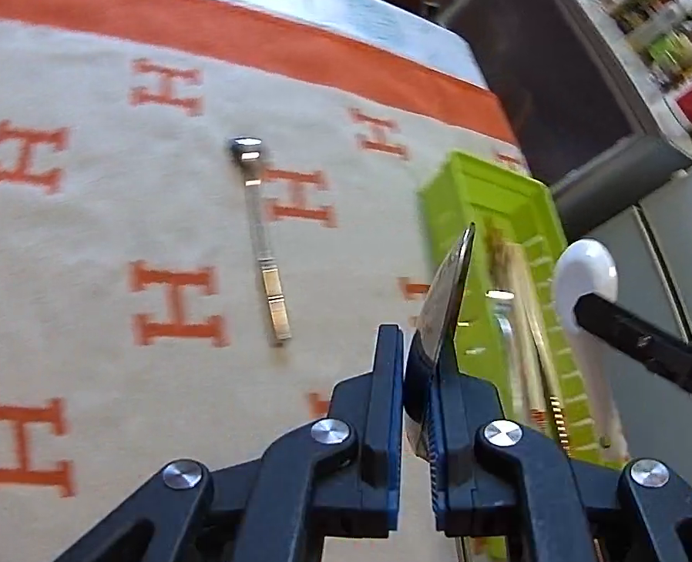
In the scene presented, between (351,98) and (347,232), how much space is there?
0.434 ft

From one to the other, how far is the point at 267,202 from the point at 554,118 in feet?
2.33

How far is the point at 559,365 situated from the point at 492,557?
6.59 inches

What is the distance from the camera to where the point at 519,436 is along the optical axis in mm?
77

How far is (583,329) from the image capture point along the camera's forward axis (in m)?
0.20

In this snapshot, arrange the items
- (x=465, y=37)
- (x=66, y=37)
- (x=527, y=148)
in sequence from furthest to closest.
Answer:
(x=465, y=37)
(x=527, y=148)
(x=66, y=37)

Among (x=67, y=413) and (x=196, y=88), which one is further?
(x=196, y=88)

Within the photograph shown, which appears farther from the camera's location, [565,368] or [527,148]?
[527,148]

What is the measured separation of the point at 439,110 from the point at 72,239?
0.35 meters

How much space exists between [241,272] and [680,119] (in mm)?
896

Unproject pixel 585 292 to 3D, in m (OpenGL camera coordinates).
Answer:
(0.112, -0.008, -0.204)

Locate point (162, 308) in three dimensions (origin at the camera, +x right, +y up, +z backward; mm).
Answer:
(-94, -16, -231)

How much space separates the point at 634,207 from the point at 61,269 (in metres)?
0.79

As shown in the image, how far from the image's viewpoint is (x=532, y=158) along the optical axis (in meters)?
0.83

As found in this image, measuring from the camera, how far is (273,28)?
1.181ft

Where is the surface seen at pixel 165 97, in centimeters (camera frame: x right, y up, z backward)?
(-12.1, 11.5, -27.8)

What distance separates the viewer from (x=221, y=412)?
227 millimetres

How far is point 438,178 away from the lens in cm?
34.9

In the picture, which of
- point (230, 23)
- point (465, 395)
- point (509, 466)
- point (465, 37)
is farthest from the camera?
point (465, 37)

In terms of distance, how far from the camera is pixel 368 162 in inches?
13.94

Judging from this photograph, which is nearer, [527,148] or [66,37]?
[66,37]

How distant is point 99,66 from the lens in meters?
0.26

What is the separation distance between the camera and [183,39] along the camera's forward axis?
30.4cm
